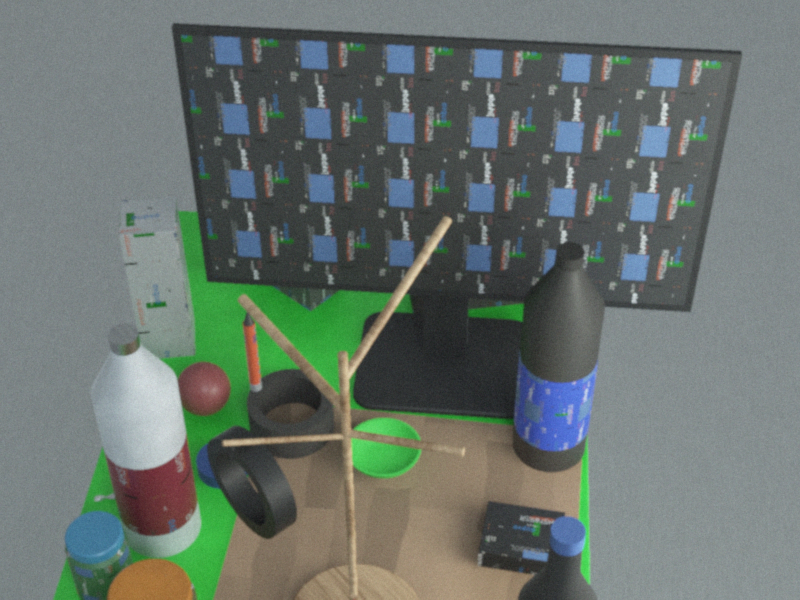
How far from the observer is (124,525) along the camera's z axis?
150.4 cm

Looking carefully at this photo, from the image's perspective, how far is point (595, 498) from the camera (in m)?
2.473

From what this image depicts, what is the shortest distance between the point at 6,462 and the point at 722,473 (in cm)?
133.6

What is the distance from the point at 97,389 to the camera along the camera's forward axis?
1370mm

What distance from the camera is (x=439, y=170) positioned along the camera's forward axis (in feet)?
4.954

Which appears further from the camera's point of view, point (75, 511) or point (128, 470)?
point (75, 511)

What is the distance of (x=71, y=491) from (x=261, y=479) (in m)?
1.410

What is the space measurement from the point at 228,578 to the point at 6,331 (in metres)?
1.457

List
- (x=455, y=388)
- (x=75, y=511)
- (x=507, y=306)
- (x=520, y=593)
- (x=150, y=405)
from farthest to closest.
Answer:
(x=75, y=511), (x=507, y=306), (x=455, y=388), (x=150, y=405), (x=520, y=593)

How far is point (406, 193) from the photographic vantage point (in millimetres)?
1537

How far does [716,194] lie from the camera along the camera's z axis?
3106mm

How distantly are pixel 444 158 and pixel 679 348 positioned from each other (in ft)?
4.522

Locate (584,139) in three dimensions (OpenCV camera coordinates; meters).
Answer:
(0.199, -0.173, 1.462)

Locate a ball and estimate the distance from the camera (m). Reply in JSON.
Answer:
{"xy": [203, 388], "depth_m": 1.627}

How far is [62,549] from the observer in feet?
7.860

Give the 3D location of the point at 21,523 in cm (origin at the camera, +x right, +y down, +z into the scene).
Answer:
(-68.1, 40.2, 243.7)

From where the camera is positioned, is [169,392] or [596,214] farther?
[596,214]

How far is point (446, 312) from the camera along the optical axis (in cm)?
167.4

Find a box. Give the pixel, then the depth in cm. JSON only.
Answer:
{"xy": [158, 275], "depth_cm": 164.5}
